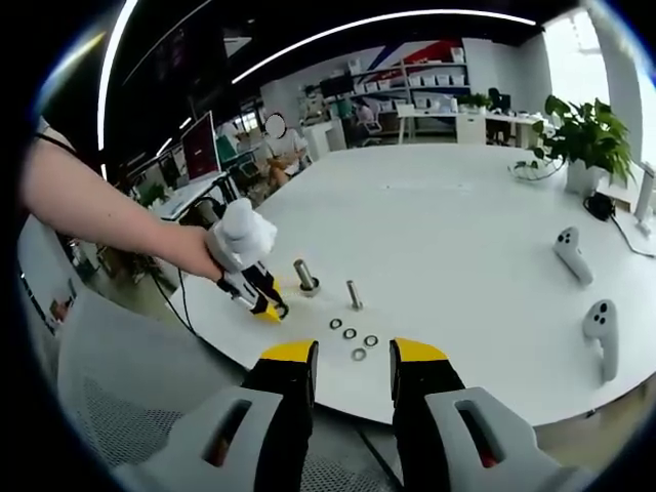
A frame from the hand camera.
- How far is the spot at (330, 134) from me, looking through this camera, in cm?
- The camera is 418.8 cm from the spot at (330, 134).
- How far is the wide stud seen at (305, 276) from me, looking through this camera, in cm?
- The camera is 35.5 cm from the wide stud seen at (305, 276).
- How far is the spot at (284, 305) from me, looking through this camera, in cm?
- The camera is 36.3 cm from the spot at (284, 305).
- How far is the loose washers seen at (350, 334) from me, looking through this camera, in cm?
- The camera is 29.3 cm from the loose washers seen at (350, 334).
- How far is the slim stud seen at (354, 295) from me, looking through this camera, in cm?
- The camera is 30.8 cm from the slim stud seen at (354, 295).
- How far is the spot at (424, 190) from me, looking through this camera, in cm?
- The camera is 58.7 cm from the spot at (424, 190).
